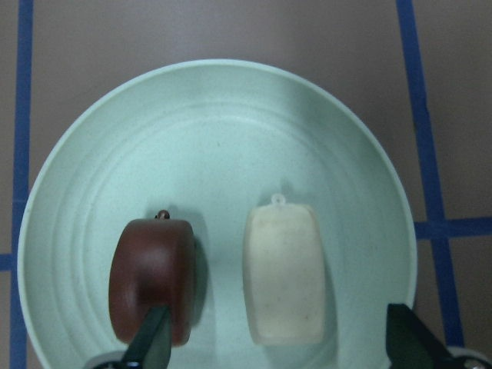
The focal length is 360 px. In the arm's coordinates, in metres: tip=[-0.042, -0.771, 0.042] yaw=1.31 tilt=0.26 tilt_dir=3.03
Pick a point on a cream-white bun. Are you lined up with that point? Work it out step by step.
Cream-white bun: pixel (284, 272)
Spot straight below the gripper: (275, 313)
Error right in the image ≈ 0.004 m
Error up in the image ≈ 0.019 m
Image right, in the arm's axes = (cos(yaw), sin(yaw)) = (cos(1.31), sin(1.31)) = (0.258, 0.966)
Image up, in the arm's axes = (-sin(yaw), cos(yaw)) = (-0.966, 0.258)
Move = error right * image right + error up * image up = 0.004 * (0.258, 0.966) + 0.019 * (-0.966, 0.258) = (-0.017, 0.009) m
New position = tip + move = (-0.042, -0.771) + (-0.017, 0.009) = (-0.059, -0.762) m
Length of the move = sqrt((-0.017)^2 + 0.009^2) = 0.019 m
Lined up (within 0.02 m)? 0.019 < 0.02, so yes
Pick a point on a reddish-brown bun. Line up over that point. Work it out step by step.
Reddish-brown bun: pixel (154, 277)
Spot straight below the gripper: (275, 313)
Error right in the image ≈ -0.055 m
Error up in the image ≈ 0.015 m
Image right, in the arm's axes = (cos(yaw), sin(yaw)) = (cos(1.31), sin(1.31)) = (0.258, 0.966)
Image up, in the arm's axes = (-sin(yaw), cos(yaw)) = (-0.966, 0.258)
Move = error right * image right + error up * image up = -0.055 * (0.258, 0.966) + 0.015 * (-0.966, 0.258) = (-0.029, -0.049) m
New position = tip + move = (-0.042, -0.771) + (-0.029, -0.049) = (-0.071, -0.820) m
Length of the move = sqrt((-0.029)^2 + (-0.049)^2) = 0.057 m
Already lined up (within 0.02 m)? 0.057 >= 0.02, so no
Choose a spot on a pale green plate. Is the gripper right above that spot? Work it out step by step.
Pale green plate: pixel (216, 131)
Spot straight below the gripper: (275, 313)
Error right in the image ≈ -0.032 m
Error up in the image ≈ 0.096 m
Image right, in the arm's axes = (cos(yaw), sin(yaw)) = (cos(1.31), sin(1.31)) = (0.258, 0.966)
Image up, in the arm's axes = (-sin(yaw), cos(yaw)) = (-0.966, 0.258)
Move = error right * image right + error up * image up = -0.032 * (0.258, 0.966) + 0.096 * (-0.966, 0.258) = (-0.101, -0.006) m
New position = tip + move = (-0.042, -0.771) + (-0.101, -0.006) = (-0.143, -0.777) m
Length of the move = sqrt((-0.101)^2 + (-0.006)^2) = 0.101 m
Lined up (within 0.02 m)? 0.101 >= 0.02, so no
